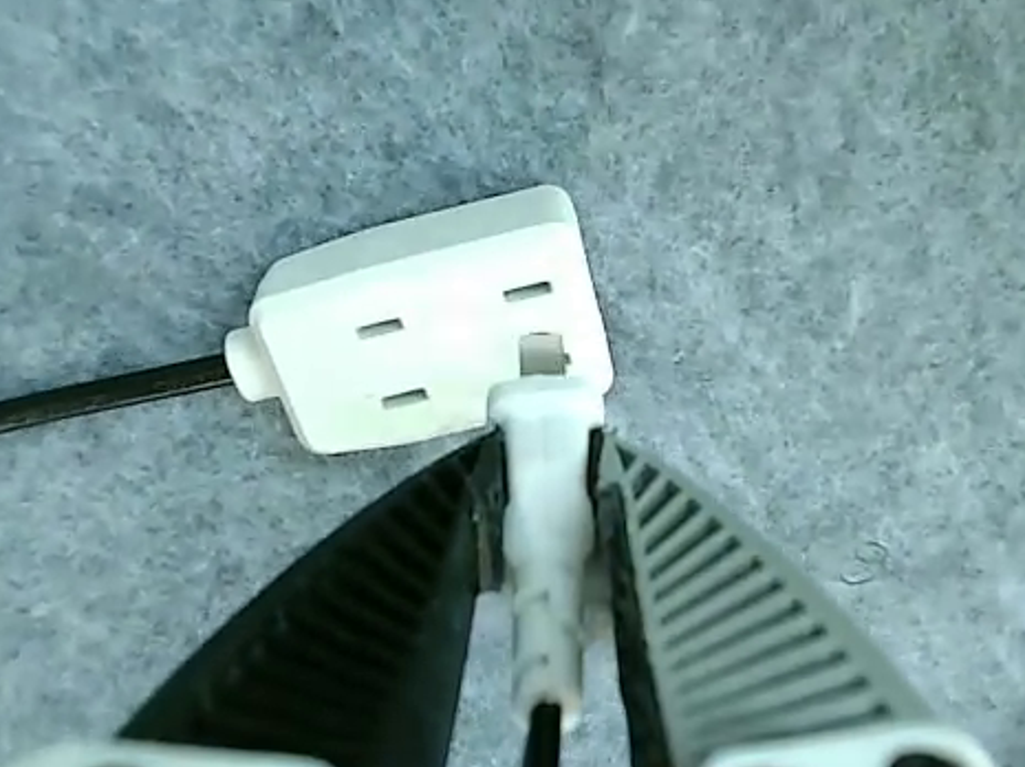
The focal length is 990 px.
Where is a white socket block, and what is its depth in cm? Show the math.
Location: (384, 331)
Endpoints: (233, 376), (592, 286)
Size in pixels = sqrt((592 - 233)^2 + (376 - 286)^2) = 370 px
Physical size: about 5.7 cm
Depth = focal length * physical size / size in pixels = 990 * 5.7 / 370 = 15.3 cm
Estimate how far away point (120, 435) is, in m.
0.16
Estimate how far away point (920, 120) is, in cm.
16.4
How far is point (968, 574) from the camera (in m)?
0.20
